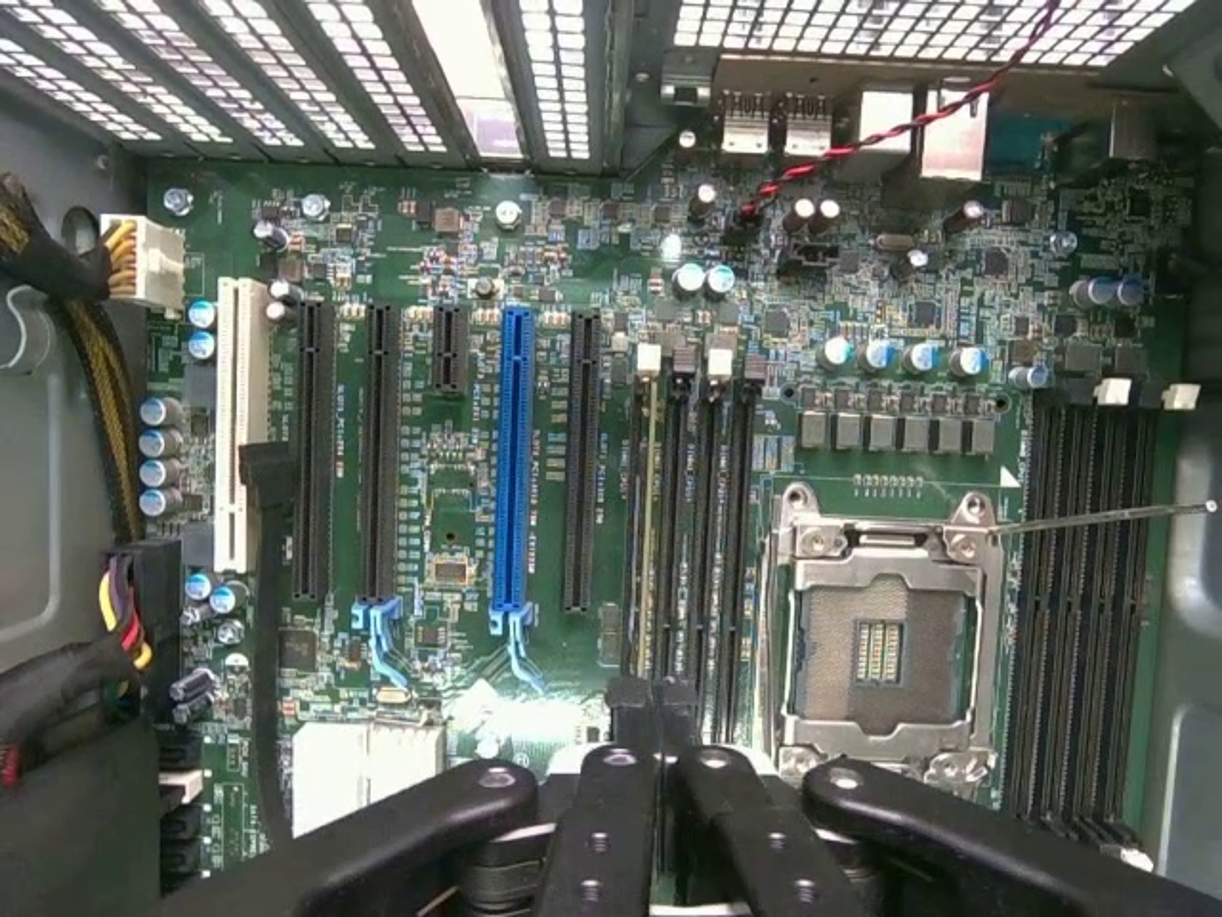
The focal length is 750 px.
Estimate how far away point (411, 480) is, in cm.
23.4
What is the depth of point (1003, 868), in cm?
8.3
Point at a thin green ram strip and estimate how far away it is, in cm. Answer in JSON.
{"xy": [652, 516], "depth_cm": 23.3}
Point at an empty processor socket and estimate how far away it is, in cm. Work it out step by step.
Position in the image: (883, 640)
Endpoints: (788, 633), (1000, 645)
Apparent span = sqrt((1000 - 788)^2 + (645 - 633)^2) = 212 px
True span ≈ 6.8 cm
Distance = focal length * true span / apparent span = 750 * 6.8 / 212 = 24.1 cm
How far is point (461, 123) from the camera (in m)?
0.198
